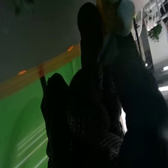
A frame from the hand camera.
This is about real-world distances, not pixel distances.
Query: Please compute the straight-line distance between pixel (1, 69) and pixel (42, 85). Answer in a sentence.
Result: The distance is about 22.0 centimeters.
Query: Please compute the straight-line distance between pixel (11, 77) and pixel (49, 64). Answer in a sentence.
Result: The distance is about 12.1 centimeters.
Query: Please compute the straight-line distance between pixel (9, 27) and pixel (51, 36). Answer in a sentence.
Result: The distance is about 7.7 centimeters.
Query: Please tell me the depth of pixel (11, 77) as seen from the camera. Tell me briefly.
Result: 22.1 centimeters.
